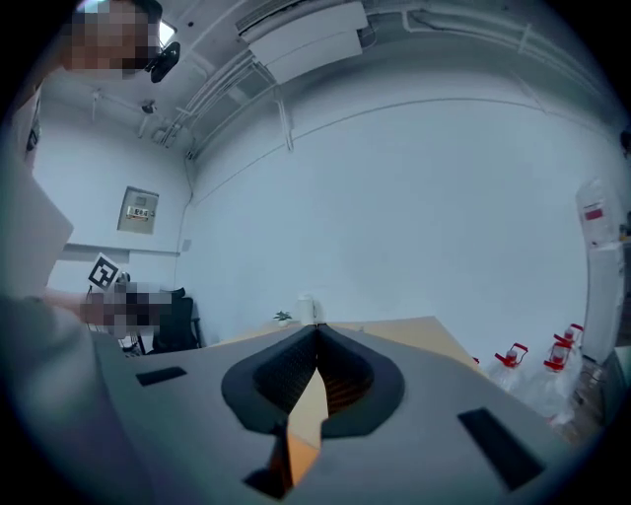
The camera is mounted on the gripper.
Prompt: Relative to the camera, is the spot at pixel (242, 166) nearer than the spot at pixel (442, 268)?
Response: no

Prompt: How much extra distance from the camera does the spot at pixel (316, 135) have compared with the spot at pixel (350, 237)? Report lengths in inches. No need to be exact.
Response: 6

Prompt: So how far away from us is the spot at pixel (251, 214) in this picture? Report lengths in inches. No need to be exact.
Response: 46

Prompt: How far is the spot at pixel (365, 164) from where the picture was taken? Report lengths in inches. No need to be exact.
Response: 32

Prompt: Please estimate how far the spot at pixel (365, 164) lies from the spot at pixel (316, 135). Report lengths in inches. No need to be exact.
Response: 19

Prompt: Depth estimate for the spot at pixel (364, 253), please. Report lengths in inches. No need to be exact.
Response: 31

